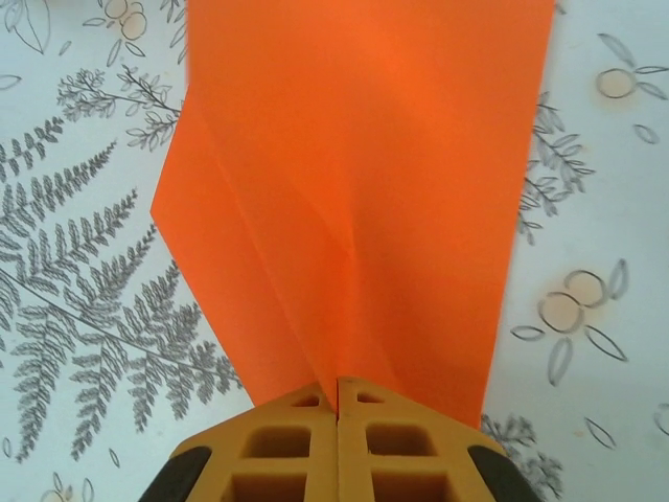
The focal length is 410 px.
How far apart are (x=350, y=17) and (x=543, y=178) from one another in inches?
2.66

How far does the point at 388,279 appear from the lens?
0.333ft

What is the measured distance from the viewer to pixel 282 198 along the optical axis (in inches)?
4.29

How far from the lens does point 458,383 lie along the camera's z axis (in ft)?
0.319

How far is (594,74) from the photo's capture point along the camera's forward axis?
0.339 ft

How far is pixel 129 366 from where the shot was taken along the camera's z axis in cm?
11.5

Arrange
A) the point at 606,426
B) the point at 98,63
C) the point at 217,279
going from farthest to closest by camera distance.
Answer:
the point at 98,63
the point at 217,279
the point at 606,426

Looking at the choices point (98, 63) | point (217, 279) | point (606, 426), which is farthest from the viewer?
point (98, 63)

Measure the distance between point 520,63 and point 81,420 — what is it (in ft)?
0.501

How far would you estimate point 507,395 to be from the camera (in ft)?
0.315

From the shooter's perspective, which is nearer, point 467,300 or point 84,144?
point 467,300

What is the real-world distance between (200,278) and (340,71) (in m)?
0.068

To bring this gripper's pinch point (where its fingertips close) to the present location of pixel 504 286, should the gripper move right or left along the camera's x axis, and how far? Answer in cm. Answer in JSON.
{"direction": "right", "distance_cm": 4.0}

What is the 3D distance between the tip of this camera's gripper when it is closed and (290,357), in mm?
18

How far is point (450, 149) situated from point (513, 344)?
0.050 metres

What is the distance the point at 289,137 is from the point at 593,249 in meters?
0.082

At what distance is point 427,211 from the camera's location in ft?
0.332

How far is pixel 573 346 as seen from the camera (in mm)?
95

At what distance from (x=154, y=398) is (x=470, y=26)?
130 millimetres

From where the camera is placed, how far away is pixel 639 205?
0.097 metres

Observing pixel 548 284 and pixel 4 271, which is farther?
pixel 4 271

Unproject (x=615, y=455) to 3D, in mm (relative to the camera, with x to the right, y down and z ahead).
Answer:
(62, 45, 90)

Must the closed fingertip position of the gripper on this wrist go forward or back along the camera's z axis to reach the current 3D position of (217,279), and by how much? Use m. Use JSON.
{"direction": "forward", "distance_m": 0.019}

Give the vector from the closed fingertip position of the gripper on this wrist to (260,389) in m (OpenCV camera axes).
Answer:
(-0.020, 0.002, 0.012)

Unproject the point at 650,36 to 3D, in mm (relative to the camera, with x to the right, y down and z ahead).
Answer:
(79, -53, 102)

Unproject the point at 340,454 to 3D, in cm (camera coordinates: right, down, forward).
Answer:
(0.1, 3.1, 6.2)

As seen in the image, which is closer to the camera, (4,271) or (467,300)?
(467,300)
